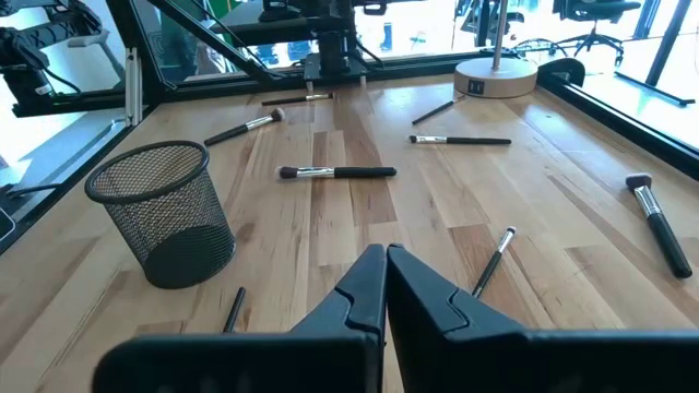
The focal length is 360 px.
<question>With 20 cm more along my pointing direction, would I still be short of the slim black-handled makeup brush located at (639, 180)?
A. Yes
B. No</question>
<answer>A.</answer>
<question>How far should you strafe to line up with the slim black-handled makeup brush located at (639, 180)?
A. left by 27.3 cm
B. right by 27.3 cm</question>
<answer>B.</answer>
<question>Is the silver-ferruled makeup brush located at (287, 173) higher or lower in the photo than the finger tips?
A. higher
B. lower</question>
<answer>A.</answer>
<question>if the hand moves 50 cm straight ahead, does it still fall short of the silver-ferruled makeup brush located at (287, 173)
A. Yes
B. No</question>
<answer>B.</answer>
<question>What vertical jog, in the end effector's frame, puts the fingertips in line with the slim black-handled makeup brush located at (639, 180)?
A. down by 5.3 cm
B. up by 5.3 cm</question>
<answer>A.</answer>
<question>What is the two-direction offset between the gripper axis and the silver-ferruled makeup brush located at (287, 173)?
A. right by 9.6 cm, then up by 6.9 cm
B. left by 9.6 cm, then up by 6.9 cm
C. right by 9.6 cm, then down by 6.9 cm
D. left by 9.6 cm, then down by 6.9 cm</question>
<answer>D.</answer>
